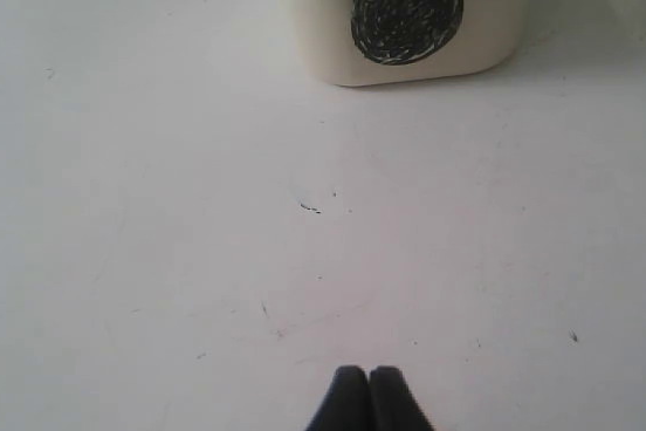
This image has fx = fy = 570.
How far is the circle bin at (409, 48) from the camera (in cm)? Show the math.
True span: about 13.6 cm
Opposite edges: (299, 43), (517, 43)
Apparent span = 517 - 299 = 218 px
Depth = focal length * true span / apparent span = 570 * 13.6 / 218 = 35.6 cm
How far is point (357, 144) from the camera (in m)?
0.336
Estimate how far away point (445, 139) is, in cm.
33.3
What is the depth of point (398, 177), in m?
0.315
